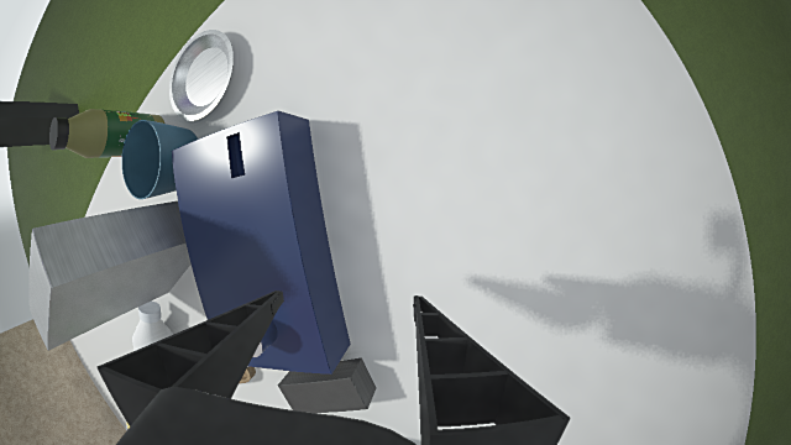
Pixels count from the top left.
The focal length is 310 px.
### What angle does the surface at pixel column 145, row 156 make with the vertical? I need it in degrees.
5

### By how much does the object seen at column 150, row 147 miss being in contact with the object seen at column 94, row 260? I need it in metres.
0.01

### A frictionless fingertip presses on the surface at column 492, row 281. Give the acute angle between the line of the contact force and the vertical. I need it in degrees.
0

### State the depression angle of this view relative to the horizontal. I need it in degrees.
76

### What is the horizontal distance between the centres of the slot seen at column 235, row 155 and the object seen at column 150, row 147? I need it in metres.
0.12

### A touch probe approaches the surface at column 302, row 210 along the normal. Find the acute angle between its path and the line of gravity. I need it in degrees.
90

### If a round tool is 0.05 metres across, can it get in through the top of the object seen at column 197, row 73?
yes

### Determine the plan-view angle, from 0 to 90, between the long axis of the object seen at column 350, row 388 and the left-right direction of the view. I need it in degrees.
20

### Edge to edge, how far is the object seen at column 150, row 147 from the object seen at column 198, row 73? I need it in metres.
0.01

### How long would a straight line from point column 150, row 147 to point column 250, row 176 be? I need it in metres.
0.17

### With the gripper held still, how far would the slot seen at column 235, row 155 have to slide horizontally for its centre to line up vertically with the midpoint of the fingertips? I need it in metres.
0.13

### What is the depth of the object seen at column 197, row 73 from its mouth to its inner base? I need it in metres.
0.01

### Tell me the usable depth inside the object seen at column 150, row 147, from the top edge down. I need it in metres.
0.06

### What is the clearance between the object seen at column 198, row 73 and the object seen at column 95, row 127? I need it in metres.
0.03

